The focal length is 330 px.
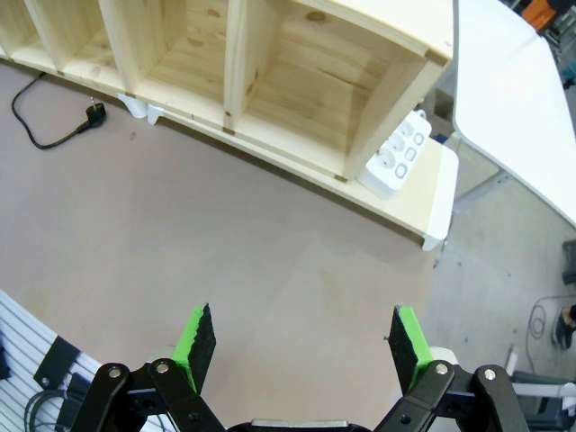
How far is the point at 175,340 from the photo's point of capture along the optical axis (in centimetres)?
44.1

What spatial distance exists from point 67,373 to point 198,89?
0.591 meters

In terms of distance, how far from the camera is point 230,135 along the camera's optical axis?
0.498 metres

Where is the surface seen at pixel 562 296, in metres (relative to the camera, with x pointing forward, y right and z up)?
(1.727, 1.992, -0.533)

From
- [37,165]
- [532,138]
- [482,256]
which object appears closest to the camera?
[37,165]

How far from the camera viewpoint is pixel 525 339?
155.8cm

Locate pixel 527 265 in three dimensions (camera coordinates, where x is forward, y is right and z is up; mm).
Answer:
(1720, 1568, -273)

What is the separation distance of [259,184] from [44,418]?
655 millimetres

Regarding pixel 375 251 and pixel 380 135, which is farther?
pixel 375 251

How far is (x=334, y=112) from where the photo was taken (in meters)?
0.529

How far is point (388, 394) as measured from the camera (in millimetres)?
472

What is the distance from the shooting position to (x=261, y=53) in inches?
16.90

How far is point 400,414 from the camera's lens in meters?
0.071

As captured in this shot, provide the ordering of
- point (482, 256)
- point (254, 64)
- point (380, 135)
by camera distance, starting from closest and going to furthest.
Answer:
point (380, 135) → point (254, 64) → point (482, 256)

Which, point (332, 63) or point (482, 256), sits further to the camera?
point (482, 256)

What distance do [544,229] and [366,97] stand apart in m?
2.171

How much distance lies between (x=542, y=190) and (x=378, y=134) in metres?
0.685

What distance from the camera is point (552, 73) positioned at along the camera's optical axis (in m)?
1.021

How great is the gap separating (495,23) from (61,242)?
1.629 metres

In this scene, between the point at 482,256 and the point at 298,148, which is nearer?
the point at 298,148

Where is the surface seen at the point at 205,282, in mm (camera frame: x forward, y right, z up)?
(476, -125, -89)

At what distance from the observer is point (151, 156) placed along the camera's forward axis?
1.702ft

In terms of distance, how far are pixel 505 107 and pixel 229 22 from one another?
883 mm
